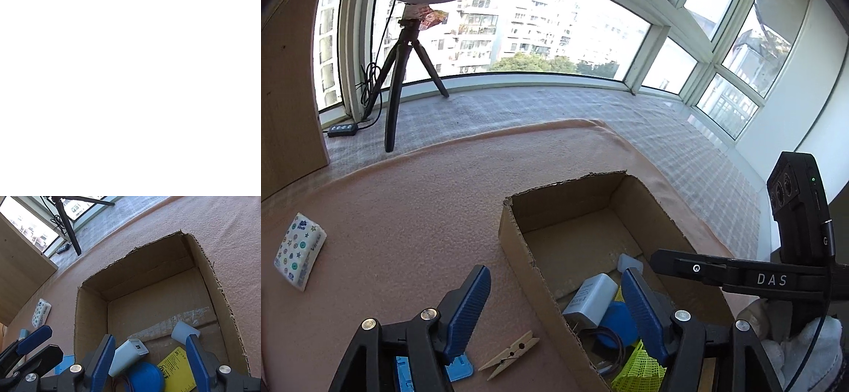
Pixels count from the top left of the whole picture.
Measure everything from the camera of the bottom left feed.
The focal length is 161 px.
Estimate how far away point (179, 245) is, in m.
0.18
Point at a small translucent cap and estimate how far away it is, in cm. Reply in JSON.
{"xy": [184, 332], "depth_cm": 16.7}
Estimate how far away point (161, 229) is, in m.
0.28
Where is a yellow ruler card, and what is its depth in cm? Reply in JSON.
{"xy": [179, 372], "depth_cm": 16.2}
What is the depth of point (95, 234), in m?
0.41
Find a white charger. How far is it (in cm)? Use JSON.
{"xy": [127, 356], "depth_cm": 16.4}
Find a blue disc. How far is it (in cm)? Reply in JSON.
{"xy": [145, 381], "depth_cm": 15.9}
